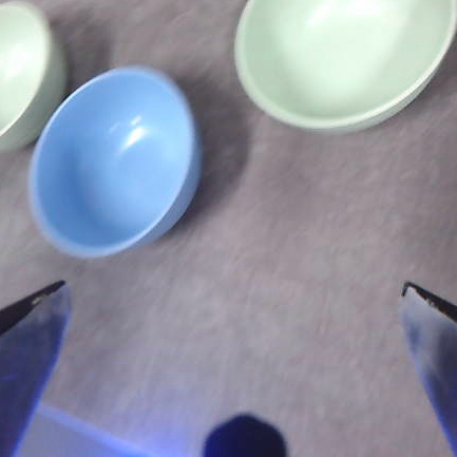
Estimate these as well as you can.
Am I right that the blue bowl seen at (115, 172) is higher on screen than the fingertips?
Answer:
yes
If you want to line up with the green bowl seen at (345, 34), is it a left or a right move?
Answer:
right
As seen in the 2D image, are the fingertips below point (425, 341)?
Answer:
no
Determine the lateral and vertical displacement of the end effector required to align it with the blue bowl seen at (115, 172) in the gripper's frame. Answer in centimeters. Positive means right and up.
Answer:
(-10.0, -4.7)
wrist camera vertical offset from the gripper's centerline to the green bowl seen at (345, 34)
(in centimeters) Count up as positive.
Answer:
6.1
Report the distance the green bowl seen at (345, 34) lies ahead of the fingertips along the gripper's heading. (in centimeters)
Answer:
25.5
